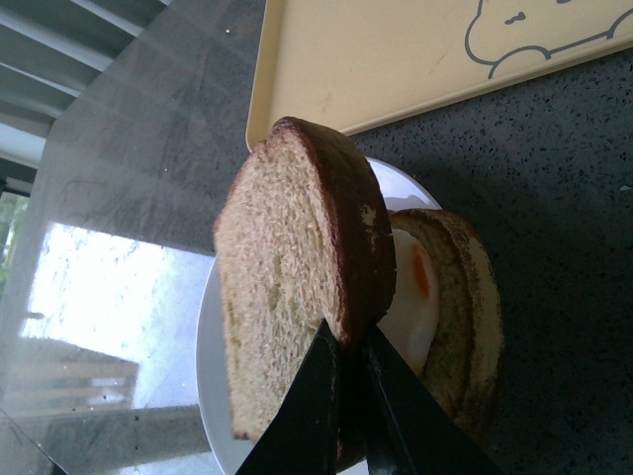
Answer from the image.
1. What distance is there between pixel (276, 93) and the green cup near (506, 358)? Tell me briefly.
I can't spot any green cup.
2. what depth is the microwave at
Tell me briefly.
No microwave in view, so I can't say.
